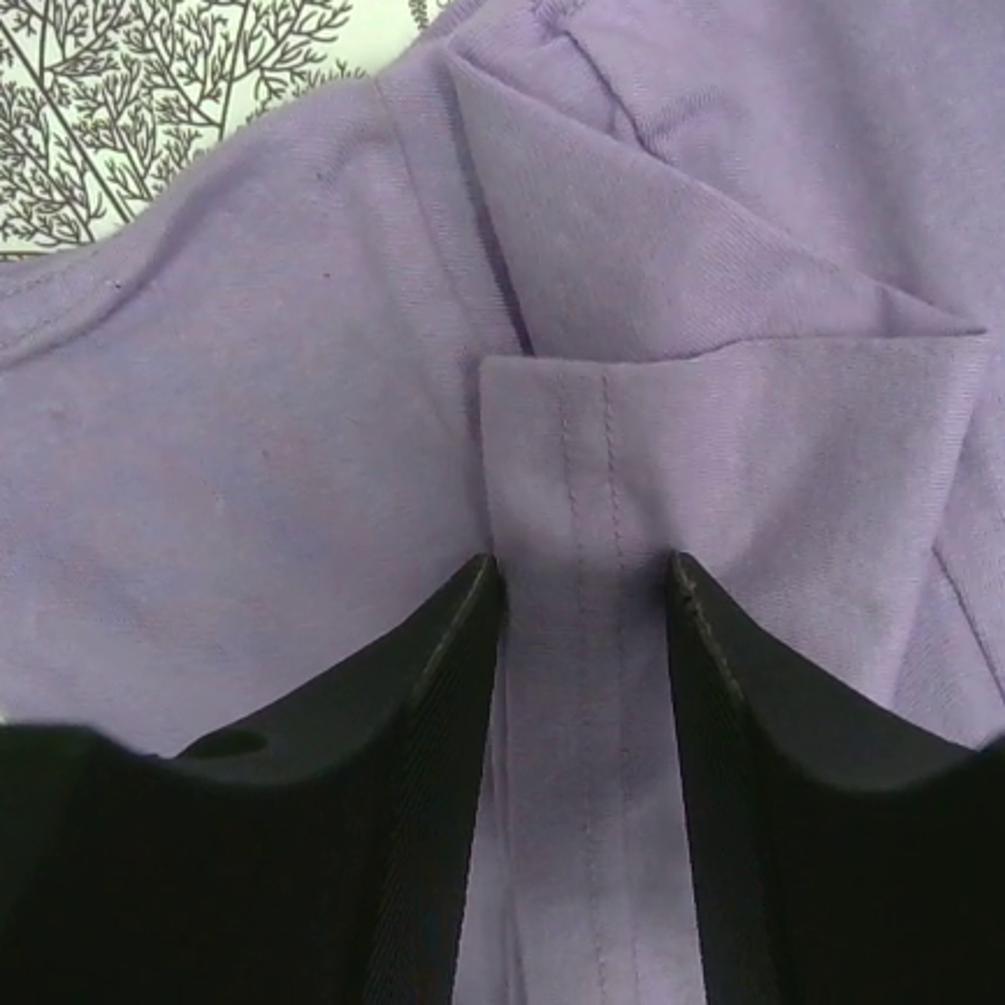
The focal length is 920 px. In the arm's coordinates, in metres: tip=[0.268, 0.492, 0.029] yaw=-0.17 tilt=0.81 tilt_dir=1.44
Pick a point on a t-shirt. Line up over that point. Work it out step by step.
T-shirt: at (857, 244)
Going straight down, the gripper lands at: (579, 575)
Gap right in the image ≈ 0.043 m
Gap up in the image ≈ 0.053 m
Image right, in the arm's axes = (cos(yaw), sin(yaw)) = (cos(-0.17), sin(-0.17)) = (0.986, -0.169)
Image up, in the arm's axes = (-sin(yaw), cos(yaw)) = (0.169, 0.986)
Move = gap right × image right + gap up × image up = 0.043 × (0.986, -0.169) + 0.053 × (0.169, 0.986) = (0.051, 0.045) m
Target = tip + move = (0.268, 0.492) + (0.051, 0.045) = (0.319, 0.537) m
Distance to move = √(0.051² + 0.045²) = 0.068 m
Lined up before the move (within 0.02 m)? 0.068 ≥ 0.02, so no
